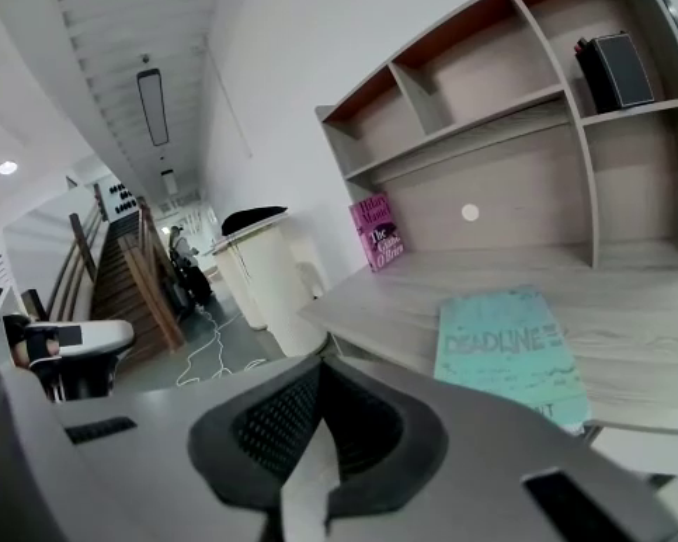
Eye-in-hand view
Given the spot at pixel (282, 285) and the spot at pixel (190, 187), the farther one from the lens is the spot at pixel (190, 187).
Comparing how far the spot at pixel (216, 351) and the spot at pixel (462, 180) are from the camera, the farther is the spot at pixel (216, 351).
The spot at pixel (368, 110) lies at a distance from the spot at pixel (134, 295) of about 313.4 cm.
The spot at pixel (368, 110) sits 60.2 cm from the camera.
Seen from the camera, the spot at pixel (134, 295) lies at a depth of 199.8 cm.
distance from the spot at pixel (282, 285) to the spot at pixel (190, 187) is roughly 439.6 cm
The estimated depth of the spot at pixel (410, 138) from the camera is 56.3 cm.
The estimated distance from the spot at pixel (462, 180) to the spot at pixel (216, 351) is 188.9 cm.
